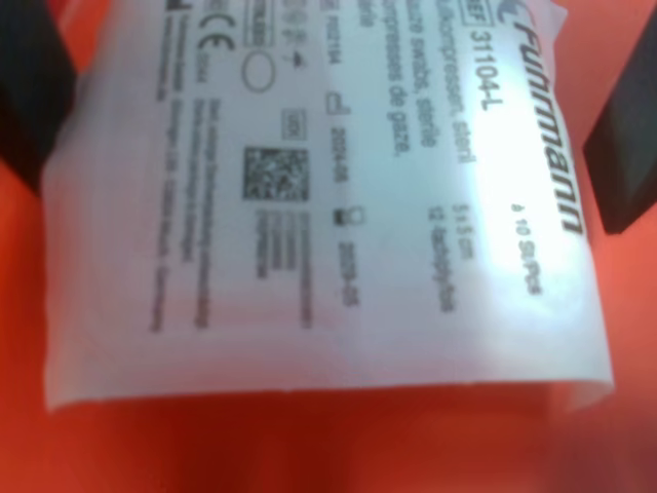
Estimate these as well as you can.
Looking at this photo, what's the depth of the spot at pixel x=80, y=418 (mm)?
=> Roughly 93 mm.
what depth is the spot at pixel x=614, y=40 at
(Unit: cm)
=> Estimated at 13.6 cm.
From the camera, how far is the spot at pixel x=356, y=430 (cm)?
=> I'd estimate 9.2 cm.
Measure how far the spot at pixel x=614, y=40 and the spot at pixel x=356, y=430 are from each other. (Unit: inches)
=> That's roughly 4.0 in.
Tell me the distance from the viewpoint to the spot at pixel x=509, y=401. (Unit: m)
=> Maybe 0.094 m.
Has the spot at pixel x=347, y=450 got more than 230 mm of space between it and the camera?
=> Nope
